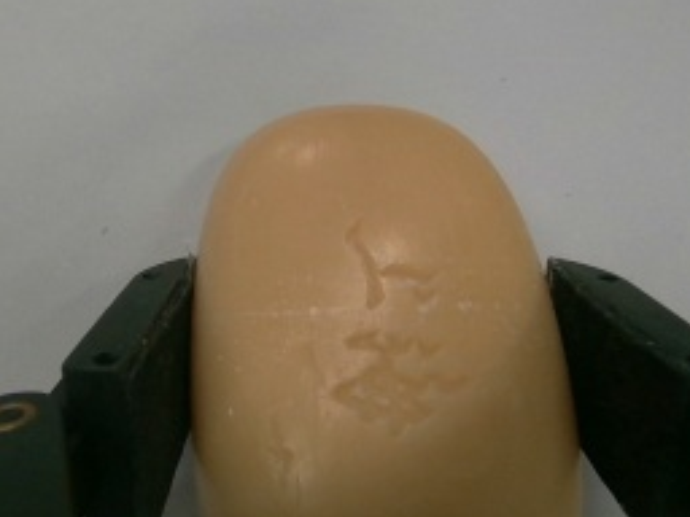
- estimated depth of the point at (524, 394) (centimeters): 8
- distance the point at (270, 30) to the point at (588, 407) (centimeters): 10
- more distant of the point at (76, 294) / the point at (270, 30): point at (270, 30)
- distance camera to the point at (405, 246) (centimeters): 8
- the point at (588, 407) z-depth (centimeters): 8
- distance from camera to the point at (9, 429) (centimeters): 6
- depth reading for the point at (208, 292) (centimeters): 8
